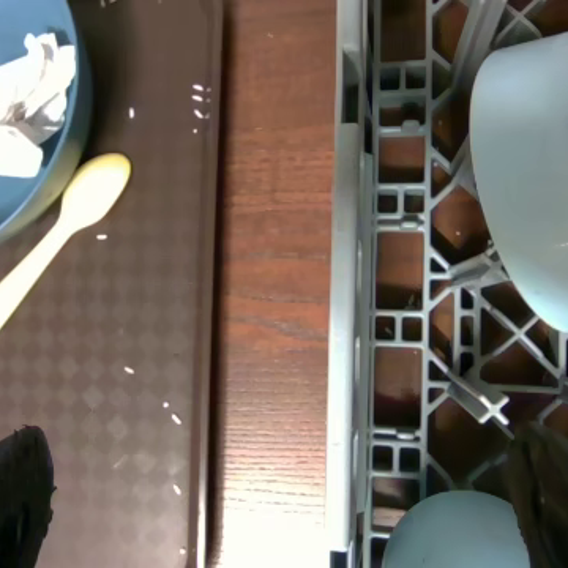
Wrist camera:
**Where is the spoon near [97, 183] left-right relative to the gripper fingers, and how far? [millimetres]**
107 mm to the left

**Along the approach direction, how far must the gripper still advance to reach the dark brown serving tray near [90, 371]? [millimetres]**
around 191 mm

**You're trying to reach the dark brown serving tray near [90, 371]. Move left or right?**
left

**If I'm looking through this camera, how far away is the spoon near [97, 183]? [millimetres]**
around 312 mm

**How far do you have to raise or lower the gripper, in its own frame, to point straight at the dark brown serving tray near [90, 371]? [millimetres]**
110 mm down

